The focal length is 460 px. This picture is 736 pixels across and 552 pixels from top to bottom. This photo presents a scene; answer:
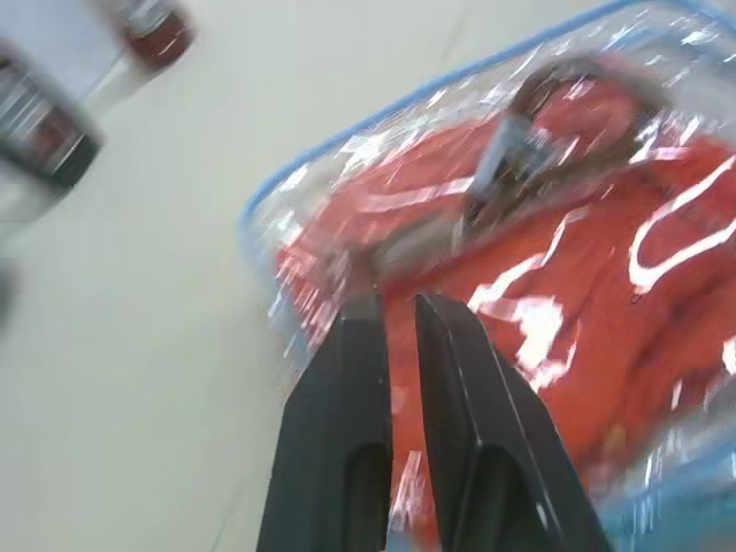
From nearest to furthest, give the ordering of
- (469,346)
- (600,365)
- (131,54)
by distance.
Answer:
(469,346), (600,365), (131,54)

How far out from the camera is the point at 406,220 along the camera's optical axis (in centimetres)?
17.9

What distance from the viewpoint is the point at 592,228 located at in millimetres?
150

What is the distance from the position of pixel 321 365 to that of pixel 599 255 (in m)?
0.11

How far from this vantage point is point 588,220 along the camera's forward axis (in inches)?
5.96

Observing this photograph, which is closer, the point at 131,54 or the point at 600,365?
the point at 600,365

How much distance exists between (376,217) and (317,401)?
0.13 m

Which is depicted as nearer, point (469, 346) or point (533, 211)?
point (469, 346)

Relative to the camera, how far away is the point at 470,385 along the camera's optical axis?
0.06 meters

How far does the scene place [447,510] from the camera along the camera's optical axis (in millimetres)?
68

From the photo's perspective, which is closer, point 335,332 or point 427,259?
point 335,332

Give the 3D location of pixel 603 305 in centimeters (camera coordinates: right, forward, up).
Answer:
(7.2, 13.7, -0.8)

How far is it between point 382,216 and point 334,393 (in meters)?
0.13

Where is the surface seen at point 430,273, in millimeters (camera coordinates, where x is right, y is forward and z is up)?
(22, 162, 2)

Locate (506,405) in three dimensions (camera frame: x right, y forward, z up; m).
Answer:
(0.020, 0.064, -0.018)

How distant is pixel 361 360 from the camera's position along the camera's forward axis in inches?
2.68

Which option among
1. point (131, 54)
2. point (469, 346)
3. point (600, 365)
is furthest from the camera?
point (131, 54)

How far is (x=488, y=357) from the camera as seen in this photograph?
0.234 ft

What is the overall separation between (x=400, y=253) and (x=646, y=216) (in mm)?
83

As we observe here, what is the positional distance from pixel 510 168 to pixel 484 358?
11.0 cm

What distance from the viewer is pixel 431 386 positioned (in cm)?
7.6

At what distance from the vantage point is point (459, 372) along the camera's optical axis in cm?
6.6
